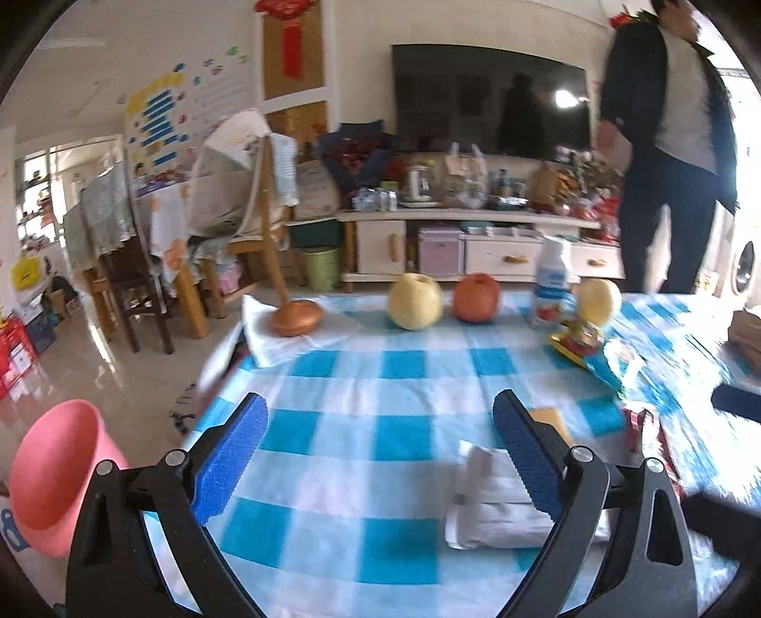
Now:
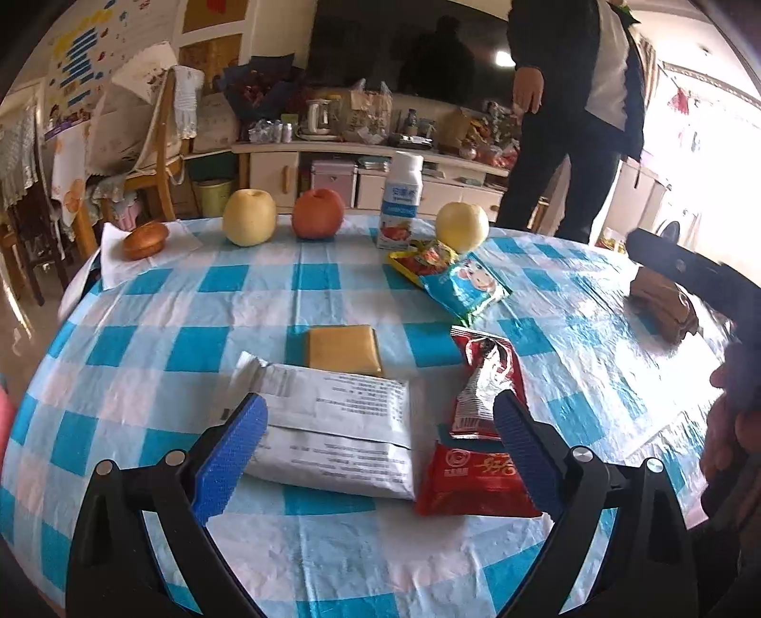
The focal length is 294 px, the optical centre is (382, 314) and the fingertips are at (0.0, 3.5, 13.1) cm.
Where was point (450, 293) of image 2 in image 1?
[607, 369]
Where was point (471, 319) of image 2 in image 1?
[623, 391]
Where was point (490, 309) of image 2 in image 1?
[633, 379]
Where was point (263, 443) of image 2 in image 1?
[505, 518]
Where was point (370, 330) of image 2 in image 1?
[558, 412]
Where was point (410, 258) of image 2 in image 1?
[568, 339]
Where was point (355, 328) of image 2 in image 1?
[547, 411]
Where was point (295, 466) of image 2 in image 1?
[531, 531]
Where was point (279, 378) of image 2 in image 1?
[508, 462]
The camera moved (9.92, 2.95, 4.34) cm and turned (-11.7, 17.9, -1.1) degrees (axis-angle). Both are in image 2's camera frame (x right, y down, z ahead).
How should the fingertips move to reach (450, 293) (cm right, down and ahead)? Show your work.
In image 1: (607, 369)
Lens distortion: too large to triangulate
Estimated depth ≈ 29.9 cm
Right of the camera ≈ 7.0 cm
Down from the camera ≈ -2.3 cm
From the fingertips = (right, down, depth) - fingertips = (7.0, -2.3, 29.9) - (0.0, 3.5, 13.1) = (7.0, -5.8, 16.8) cm
Would the fingertips close on that exact spot? no
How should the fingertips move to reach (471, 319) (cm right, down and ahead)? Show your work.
In image 1: (623, 391)
Lens distortion: too large to triangulate
Estimated depth ≈ 29.2 cm
Right of the camera ≈ 9.1 cm
Down from the camera ≈ 0.4 cm
From the fingertips = (right, down, depth) - fingertips = (9.1, 0.4, 29.2) - (0.0, 3.5, 13.1) = (9.1, -3.1, 16.1) cm
Would the fingertips close on that exact spot? no
